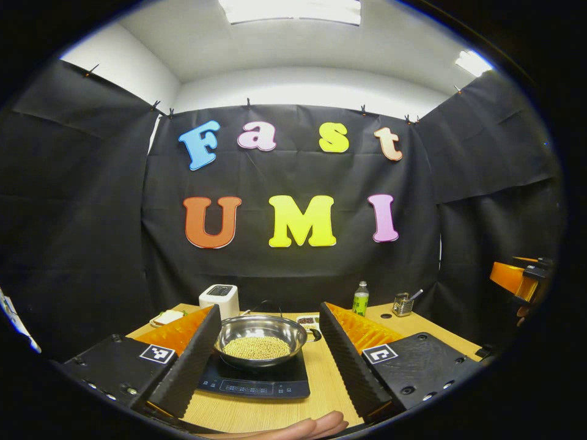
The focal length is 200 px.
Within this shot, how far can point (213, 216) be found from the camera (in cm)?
94.4

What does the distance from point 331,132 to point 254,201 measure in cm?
67.6

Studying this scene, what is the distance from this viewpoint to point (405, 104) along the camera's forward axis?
1.214 m

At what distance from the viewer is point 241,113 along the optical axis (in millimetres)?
1027

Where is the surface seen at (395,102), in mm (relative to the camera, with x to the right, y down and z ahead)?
(909, -1139, 1220)

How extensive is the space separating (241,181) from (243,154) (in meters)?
0.181

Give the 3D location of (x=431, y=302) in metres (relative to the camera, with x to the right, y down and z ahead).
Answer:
(0.828, 0.534, 0.840)

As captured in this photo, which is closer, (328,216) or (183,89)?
(328,216)

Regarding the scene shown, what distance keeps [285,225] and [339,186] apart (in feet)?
1.265

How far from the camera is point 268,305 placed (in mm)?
904

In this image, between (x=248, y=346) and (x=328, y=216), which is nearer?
(x=248, y=346)

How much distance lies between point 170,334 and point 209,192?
983mm

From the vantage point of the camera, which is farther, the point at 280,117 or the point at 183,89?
the point at 183,89

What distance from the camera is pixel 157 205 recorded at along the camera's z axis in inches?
34.72

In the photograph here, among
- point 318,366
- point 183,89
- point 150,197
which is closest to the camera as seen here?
point 318,366

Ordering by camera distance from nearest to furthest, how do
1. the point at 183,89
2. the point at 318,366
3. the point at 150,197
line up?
the point at 318,366
the point at 150,197
the point at 183,89

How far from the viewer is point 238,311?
0.731 metres

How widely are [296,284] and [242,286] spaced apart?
0.274 metres

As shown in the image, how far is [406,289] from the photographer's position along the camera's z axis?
0.891 meters

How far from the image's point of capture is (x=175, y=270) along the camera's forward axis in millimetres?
870

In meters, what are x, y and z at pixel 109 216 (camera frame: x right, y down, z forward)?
(-0.893, -0.024, 0.640)

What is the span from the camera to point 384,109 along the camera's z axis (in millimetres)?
1210

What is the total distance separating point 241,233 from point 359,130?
1.033 metres
